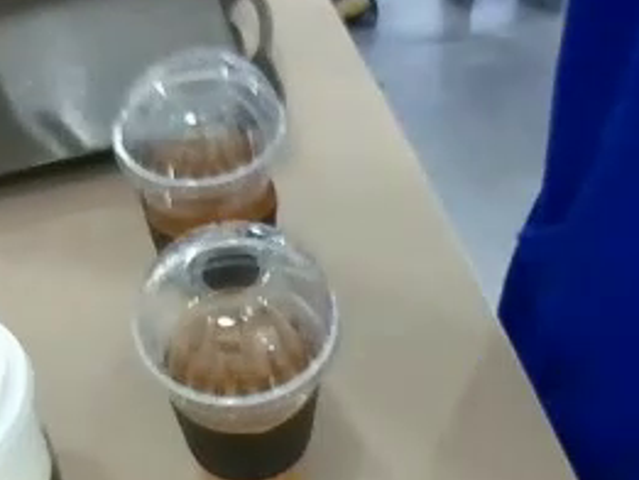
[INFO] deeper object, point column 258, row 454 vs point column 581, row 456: Point column 581, row 456.
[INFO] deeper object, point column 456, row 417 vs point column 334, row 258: Point column 334, row 258.
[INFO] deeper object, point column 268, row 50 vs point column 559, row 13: Point column 559, row 13.
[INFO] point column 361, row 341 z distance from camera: 55.8 centimeters.
